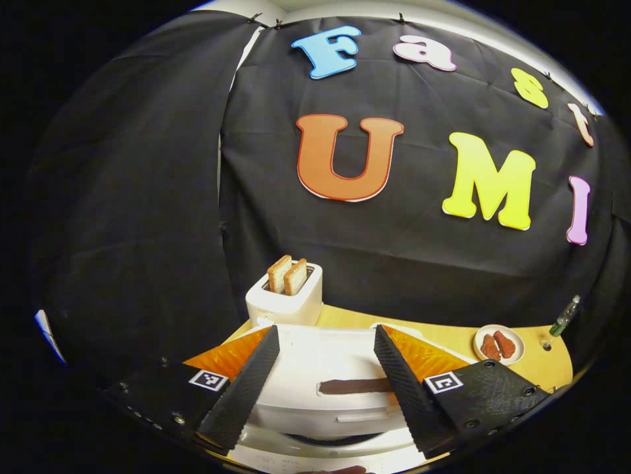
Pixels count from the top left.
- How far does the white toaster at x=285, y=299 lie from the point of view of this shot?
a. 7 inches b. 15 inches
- b
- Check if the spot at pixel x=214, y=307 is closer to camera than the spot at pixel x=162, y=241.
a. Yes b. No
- b
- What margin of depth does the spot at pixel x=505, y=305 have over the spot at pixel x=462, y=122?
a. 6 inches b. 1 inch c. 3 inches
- c
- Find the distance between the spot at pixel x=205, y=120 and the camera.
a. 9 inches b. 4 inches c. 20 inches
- c
